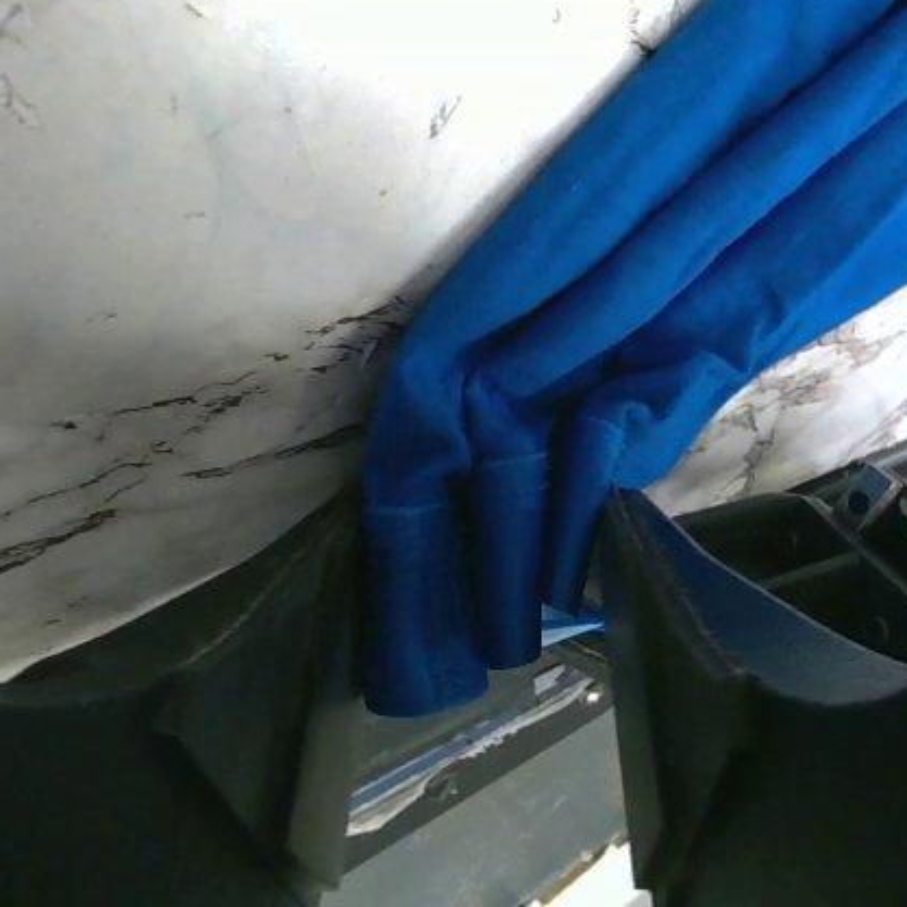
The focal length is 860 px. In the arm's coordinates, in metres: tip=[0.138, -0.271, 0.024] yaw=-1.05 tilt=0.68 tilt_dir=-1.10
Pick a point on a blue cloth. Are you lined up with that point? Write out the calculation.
Blue cloth: pixel (853, 107)
Going straight down, the gripper lands at: (438, 450)
Gap right in the picture ≈ 0.063 m
Gap up in the picture ≈ 0.058 m
Picture right, in the arm's axes = (cos(yaw), sin(yaw)) = (cos(-1.05), sin(-1.05)) = (0.498, -0.867)
Picture up, in the arm's axes = (-sin(yaw), cos(yaw)) = (0.867, 0.498)
Move = gap right * picture right + gap up * picture up = 0.063 * (0.498, -0.867) + 0.058 * (0.867, 0.498) = (0.082, -0.026) m
Goal = tip + move = (0.138, -0.271) + (0.082, -0.026) = (0.220, -0.297) m
Distance to move = sqrt(0.082^2 + (-0.026)^2) = 0.086 m
Lined up (within 0.02 m)? 0.086 >= 0.02, so no
